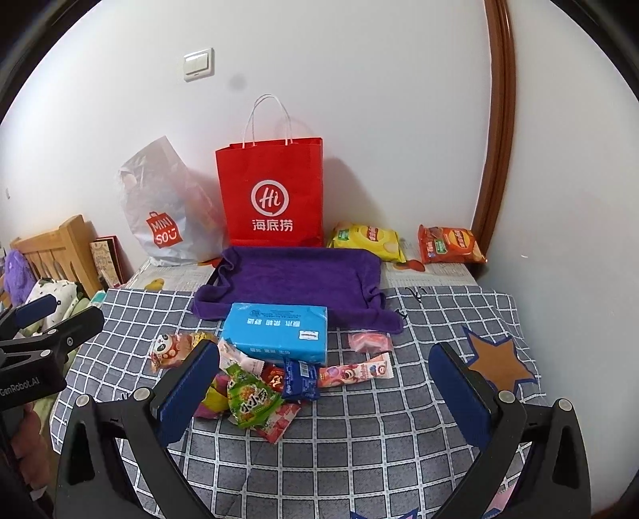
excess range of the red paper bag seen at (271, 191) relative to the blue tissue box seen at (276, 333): 163 millimetres.
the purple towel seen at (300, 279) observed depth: 518 millimetres.
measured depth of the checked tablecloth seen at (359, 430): 260 millimetres.
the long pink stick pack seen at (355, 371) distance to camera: 322 millimetres.
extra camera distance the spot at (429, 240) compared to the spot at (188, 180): 121 millimetres.
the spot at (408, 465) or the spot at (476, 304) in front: The spot at (408, 465).
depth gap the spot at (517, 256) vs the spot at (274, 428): 237 millimetres.
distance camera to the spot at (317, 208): 509 millimetres.
